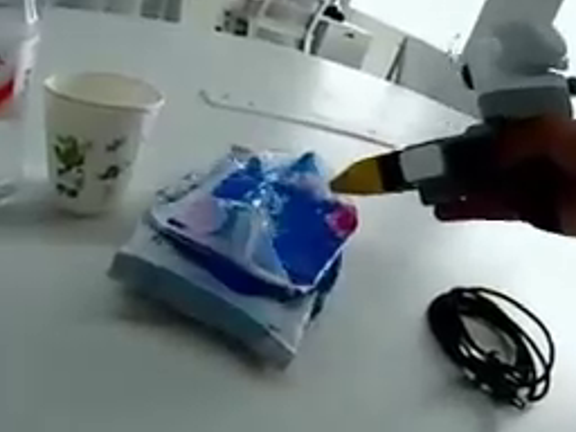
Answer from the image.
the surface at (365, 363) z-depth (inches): 10.2
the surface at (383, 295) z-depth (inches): 12.9
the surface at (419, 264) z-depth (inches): 15.5
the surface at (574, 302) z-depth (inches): 19.5
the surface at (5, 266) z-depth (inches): 8.8
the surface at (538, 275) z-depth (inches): 19.9
